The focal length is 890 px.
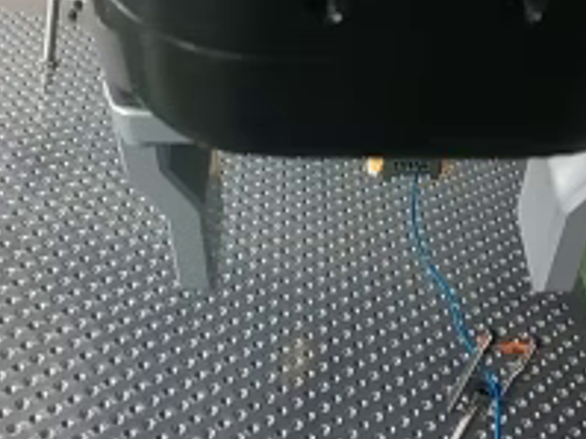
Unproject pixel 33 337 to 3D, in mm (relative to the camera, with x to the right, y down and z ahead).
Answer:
(-179, 82, 623)

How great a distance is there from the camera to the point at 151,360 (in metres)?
0.632

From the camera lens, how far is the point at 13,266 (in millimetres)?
673

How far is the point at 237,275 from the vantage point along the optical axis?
729mm

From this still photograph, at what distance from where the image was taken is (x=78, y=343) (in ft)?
2.062

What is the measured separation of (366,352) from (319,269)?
0.320ft

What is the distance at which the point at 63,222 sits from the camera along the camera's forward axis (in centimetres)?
72.8

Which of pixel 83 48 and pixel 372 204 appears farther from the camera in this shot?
pixel 83 48

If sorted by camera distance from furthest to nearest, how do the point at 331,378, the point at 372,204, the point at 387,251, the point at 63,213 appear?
the point at 372,204
the point at 387,251
the point at 63,213
the point at 331,378

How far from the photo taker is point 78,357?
24.35 inches

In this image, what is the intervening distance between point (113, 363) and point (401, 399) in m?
0.212

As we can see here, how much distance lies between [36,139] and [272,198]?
0.218 meters

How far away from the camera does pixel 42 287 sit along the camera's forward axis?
664 millimetres

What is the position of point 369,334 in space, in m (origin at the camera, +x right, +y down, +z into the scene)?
(0.061, 0.092, 0.712)

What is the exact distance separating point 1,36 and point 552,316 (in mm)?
616

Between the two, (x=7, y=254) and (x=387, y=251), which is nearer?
(x=7, y=254)

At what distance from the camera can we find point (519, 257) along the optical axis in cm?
85.1

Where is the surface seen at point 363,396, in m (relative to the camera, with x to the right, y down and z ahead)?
(0.052, 0.130, 0.654)

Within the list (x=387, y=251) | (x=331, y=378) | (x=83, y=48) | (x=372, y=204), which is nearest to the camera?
(x=331, y=378)

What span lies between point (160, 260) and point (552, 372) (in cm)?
33.1

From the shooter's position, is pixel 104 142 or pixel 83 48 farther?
pixel 83 48

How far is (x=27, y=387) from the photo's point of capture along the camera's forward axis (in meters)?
0.588

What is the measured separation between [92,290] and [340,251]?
0.224 m
